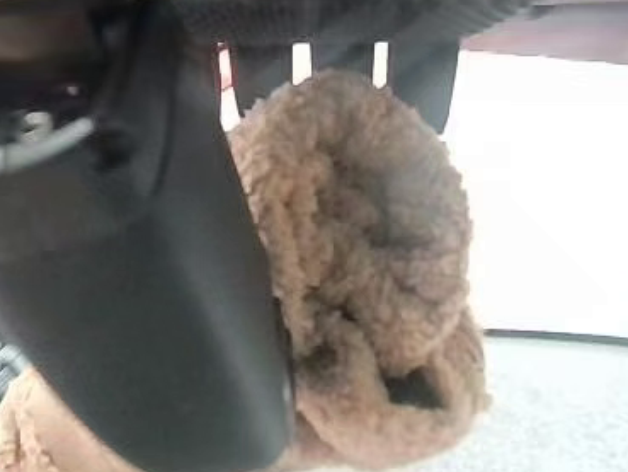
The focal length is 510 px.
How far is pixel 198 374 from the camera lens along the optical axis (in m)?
0.067

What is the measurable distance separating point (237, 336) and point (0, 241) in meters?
0.030

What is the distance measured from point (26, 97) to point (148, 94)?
1.5 centimetres

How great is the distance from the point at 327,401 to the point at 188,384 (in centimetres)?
2.5

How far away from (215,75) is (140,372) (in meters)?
0.040

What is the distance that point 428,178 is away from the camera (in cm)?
8.4

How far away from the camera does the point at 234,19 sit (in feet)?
0.209

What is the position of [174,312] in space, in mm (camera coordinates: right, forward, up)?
(-16, 60, -9)

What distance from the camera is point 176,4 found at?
0.057 meters

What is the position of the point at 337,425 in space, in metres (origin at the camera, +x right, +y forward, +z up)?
(0.004, 0.084, -0.029)

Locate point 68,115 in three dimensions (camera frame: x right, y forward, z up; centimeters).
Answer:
(-2.6, 5.3, 1.3)

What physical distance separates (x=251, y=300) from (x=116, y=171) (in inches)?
1.09

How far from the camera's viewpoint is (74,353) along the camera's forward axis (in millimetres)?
62

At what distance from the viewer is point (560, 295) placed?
2.035 ft

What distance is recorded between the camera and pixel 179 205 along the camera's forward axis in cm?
5.4

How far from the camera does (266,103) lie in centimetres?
8.9

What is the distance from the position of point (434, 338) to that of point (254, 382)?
0.030 m

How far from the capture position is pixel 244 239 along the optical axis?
6.8 cm
